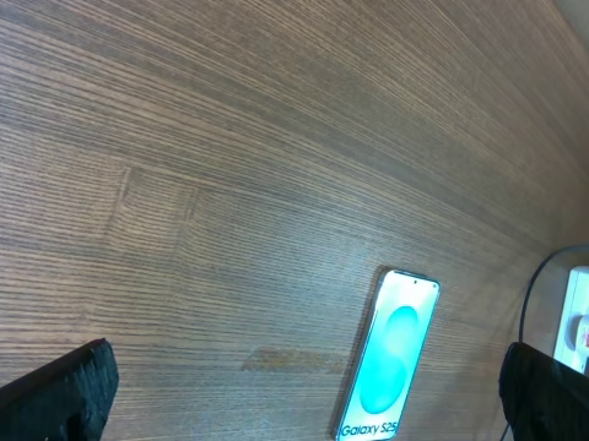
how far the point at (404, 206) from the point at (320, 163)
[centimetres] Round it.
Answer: Straight line: 9 centimeters.
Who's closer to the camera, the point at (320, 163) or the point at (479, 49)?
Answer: I'd say the point at (320, 163).
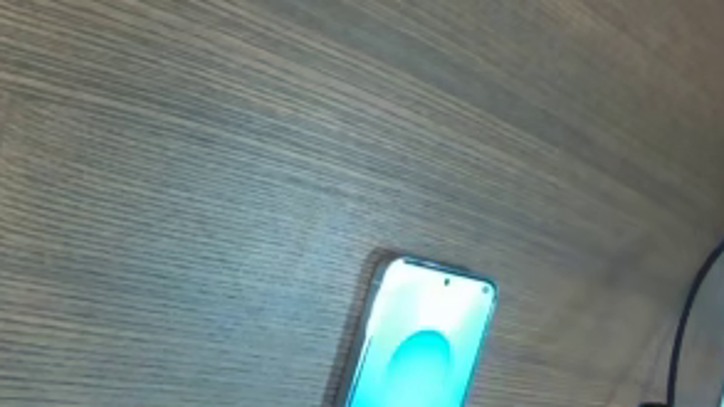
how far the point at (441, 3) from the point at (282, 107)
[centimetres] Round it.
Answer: Straight line: 8 centimeters.
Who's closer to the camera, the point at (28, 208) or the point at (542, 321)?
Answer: I'd say the point at (28, 208).
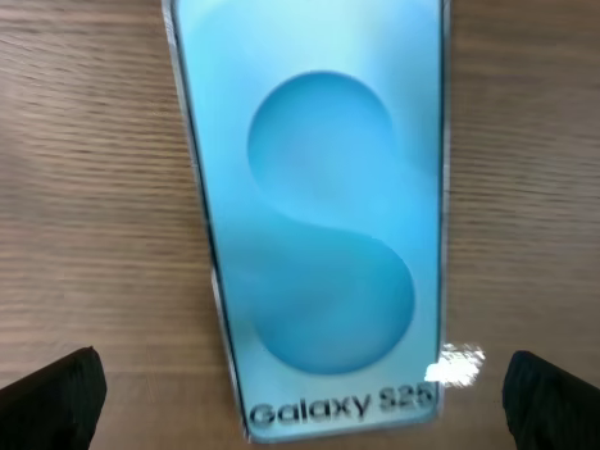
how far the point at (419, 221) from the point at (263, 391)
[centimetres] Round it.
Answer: Straight line: 8 centimeters.
